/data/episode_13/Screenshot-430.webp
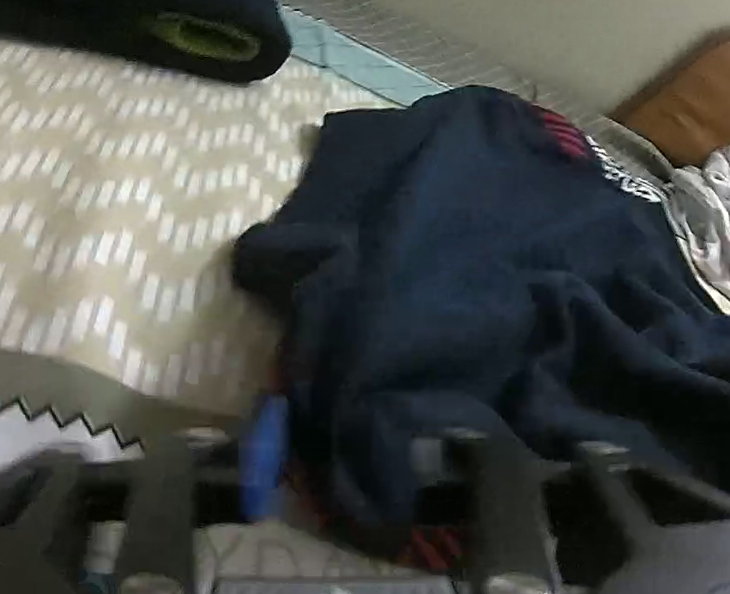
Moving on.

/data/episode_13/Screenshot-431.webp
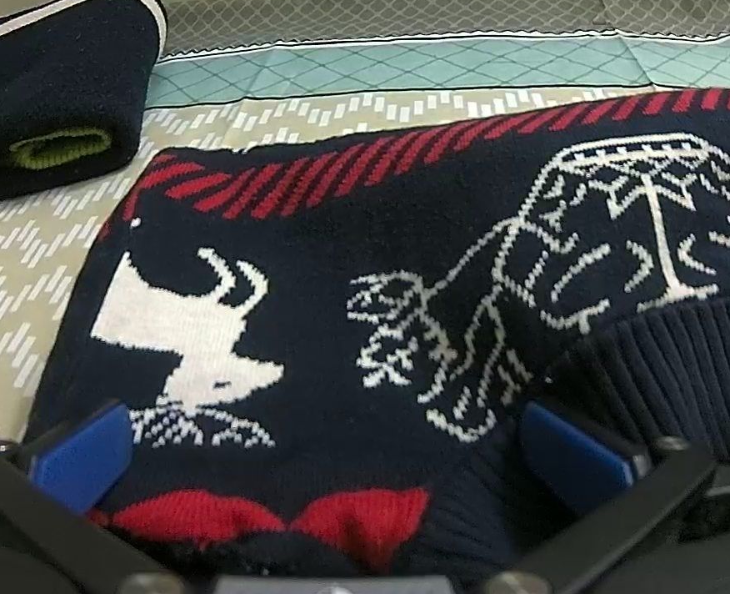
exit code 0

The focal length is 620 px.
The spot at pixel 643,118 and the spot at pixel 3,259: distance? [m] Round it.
0.27
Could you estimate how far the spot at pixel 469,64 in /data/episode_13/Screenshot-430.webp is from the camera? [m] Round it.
0.54
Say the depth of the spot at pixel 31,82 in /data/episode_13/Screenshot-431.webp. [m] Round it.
0.29
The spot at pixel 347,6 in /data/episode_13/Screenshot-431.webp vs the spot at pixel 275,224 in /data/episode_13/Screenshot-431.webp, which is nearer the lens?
spot at pixel 275,224 in /data/episode_13/Screenshot-431.webp
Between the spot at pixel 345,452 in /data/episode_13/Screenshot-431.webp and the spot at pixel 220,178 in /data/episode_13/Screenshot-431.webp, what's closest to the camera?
spot at pixel 345,452 in /data/episode_13/Screenshot-431.webp
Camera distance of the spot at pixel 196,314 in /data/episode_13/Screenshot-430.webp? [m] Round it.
0.22
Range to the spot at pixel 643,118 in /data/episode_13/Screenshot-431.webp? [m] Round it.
0.17
